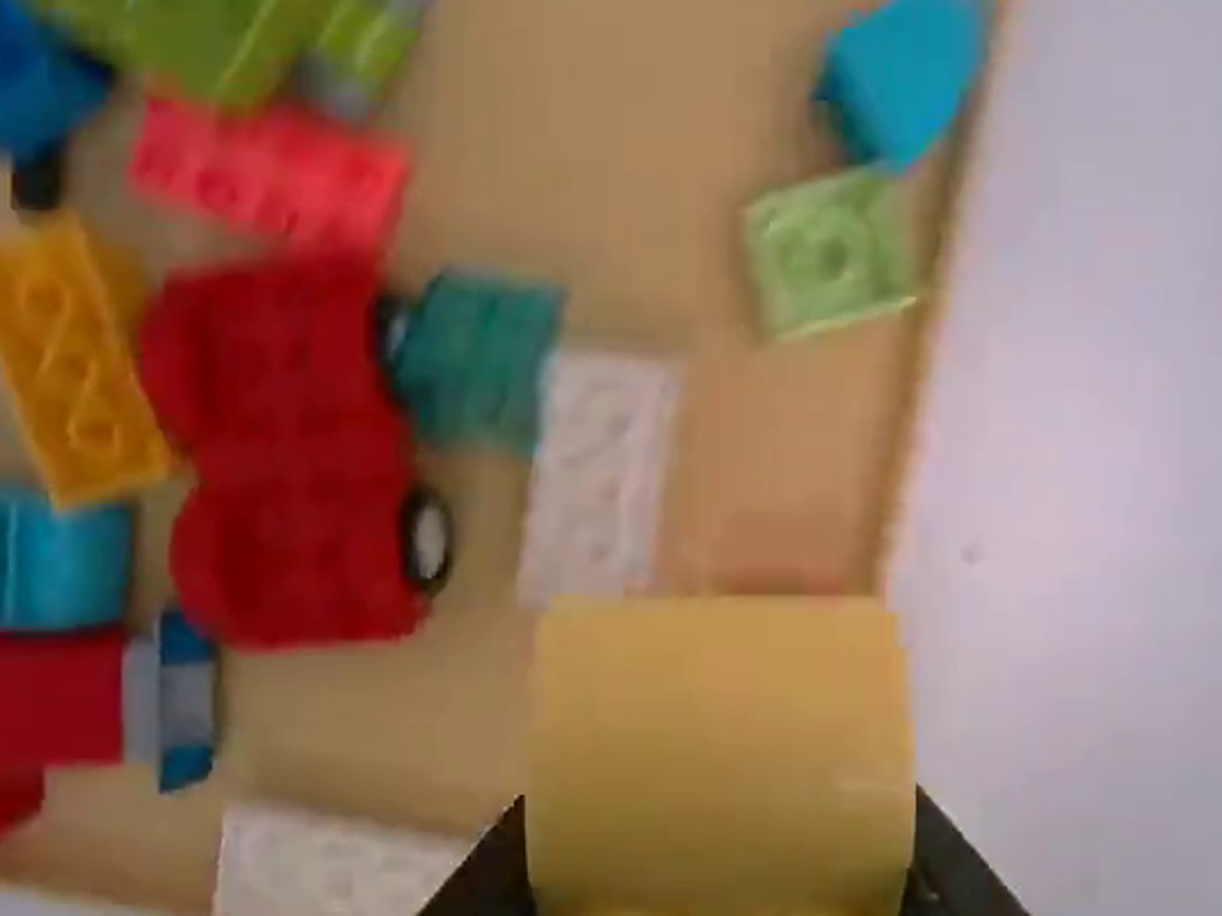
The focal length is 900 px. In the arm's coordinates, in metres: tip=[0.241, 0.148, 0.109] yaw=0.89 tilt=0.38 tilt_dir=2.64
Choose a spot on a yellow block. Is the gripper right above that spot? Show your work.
Yellow block: at (60, 295)
Going straight down, the gripper lands at: (720, 834)
Gap right in the picture ~ -0.168 m
Gap up in the picture ~ 0.077 m
Picture right, in the arm's axes = (cos(yaw), sin(yaw)) = (cos(0.89), sin(0.89)) = (0.629, 0.777)
Picture up, in the arm's axes = (-sin(yaw), cos(yaw)) = (-0.777, 0.629)
Move = gap right * picture right + gap up * picture up = -0.168 * (0.629, 0.777) + 0.077 * (-0.777, 0.629) = (-0.166, -0.082) m
Goal = tip + move = (0.241, 0.148) + (-0.166, -0.082) = (0.075, 0.066) m
Length of the move = sqrt((-0.166)**2 + (-0.082)**2) = 0.185 m
Lined up (within 0.02 m)? 0.185 >= 0.02, so no
